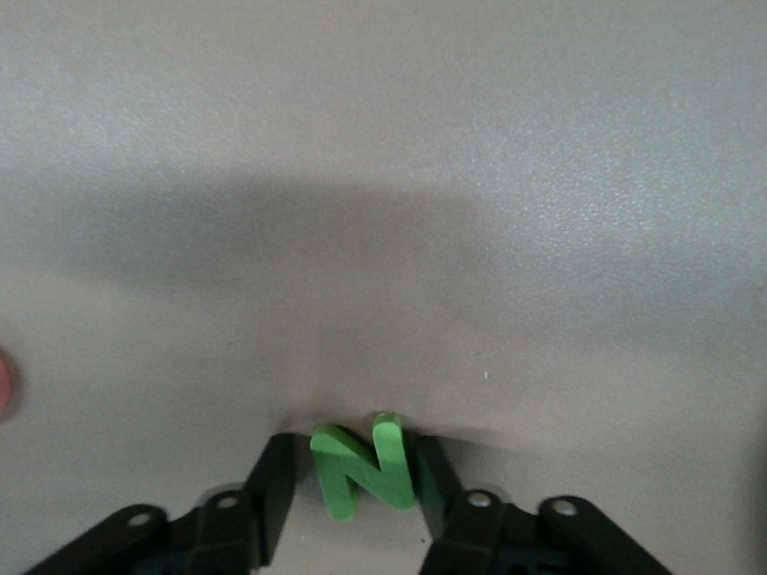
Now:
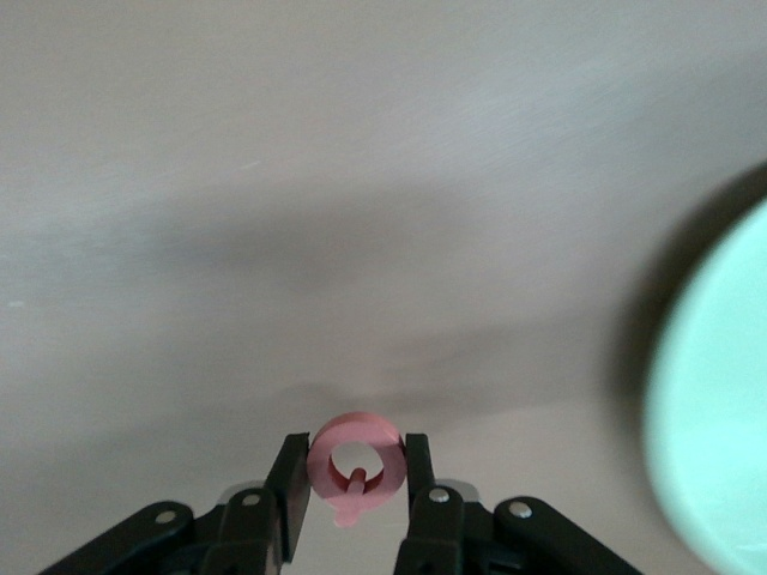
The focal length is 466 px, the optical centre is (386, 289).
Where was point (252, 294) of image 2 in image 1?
[366, 96]
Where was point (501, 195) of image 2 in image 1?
[748, 95]
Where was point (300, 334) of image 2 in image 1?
[404, 178]
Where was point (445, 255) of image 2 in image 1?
[639, 147]
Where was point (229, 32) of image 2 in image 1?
out of view
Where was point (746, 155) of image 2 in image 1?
out of view
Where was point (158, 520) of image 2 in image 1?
on the gripper
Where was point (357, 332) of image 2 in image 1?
[480, 205]
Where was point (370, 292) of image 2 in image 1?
[521, 158]
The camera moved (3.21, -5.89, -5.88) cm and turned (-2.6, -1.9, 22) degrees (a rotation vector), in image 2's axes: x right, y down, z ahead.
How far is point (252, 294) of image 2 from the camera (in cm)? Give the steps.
Match in image 1: (366, 96)
Lens distortion: small
Corrected for the turn = (366, 96) rotated by (2.6, 1.9, -22) degrees = (305, 91)
Parallax in y = 91 - 294 = -203 px
Pixels from centre = 91 - 289 = -198 px
Depth = (focal length × move down - pixels from centre × move ahead) / parallax = (466 × (-5.89) - (-198) × (-5.88)) / (-203) = (-2744.74 - 1164.24) / (-203) = -3908.98 / (-203) = 19.3 cm
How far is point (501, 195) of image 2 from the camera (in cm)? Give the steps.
Match in image 1: (748, 95)
Lens distortion: small
Corrected for the turn = (748, 95) rotated by (2.6, 1.9, -22) degrees = (674, -67)
Parallax in y = -67 - 195 = -262 px
Pixels from centre = -67 - 289 = -356 px
Depth = (focal length × move down - pixels from centre × move ahead) / parallax = (466 × (-5.89) - (-356) × (-5.88)) / (-262) = (-2744.74 - 2093.28) / (-262) = -4838.02 / (-262) = 18.5 cm
